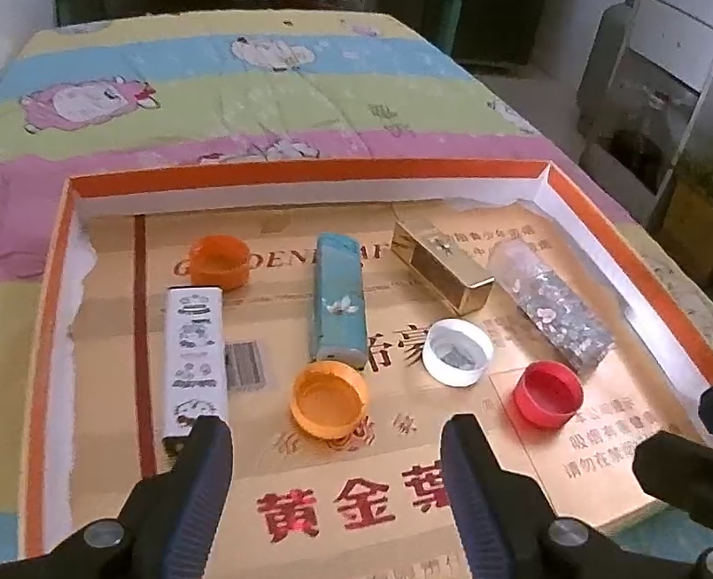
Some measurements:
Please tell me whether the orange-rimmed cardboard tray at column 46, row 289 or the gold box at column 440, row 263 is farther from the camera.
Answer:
gold box
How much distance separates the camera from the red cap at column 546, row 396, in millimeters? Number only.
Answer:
227
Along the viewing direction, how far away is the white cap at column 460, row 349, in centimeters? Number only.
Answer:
23.4
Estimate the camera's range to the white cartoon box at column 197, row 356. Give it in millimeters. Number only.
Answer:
206
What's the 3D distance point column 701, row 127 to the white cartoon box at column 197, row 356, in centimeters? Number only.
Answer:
140.6
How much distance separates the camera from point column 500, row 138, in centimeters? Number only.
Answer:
43.6
